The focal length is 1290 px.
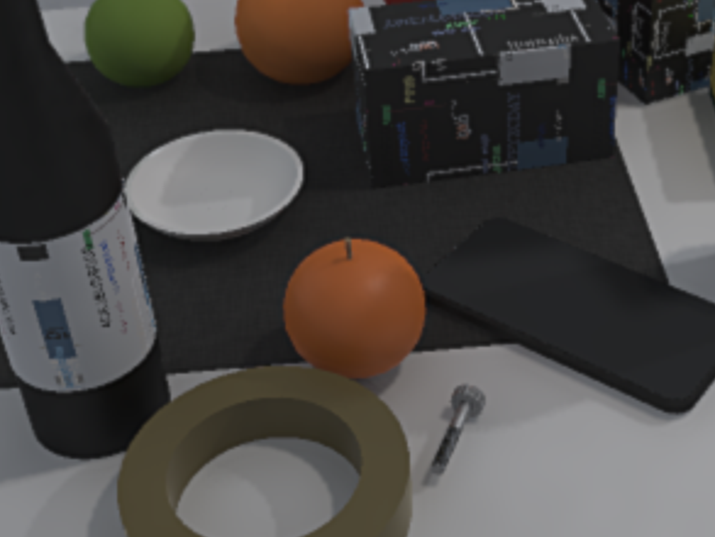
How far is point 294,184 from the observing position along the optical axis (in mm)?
658

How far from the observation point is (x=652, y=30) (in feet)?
2.27

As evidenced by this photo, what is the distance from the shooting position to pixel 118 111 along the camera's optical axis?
759mm

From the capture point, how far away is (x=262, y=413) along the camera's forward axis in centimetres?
53.9

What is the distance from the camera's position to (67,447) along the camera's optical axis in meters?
0.54

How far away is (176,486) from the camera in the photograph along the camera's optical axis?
0.52 m

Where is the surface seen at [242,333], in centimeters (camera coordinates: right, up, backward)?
(-5.3, -3.0, -60.0)

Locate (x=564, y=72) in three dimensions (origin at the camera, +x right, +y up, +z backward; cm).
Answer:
(10.6, 10.0, -64.8)

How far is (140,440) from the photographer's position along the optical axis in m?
0.52

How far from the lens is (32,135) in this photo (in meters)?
0.45
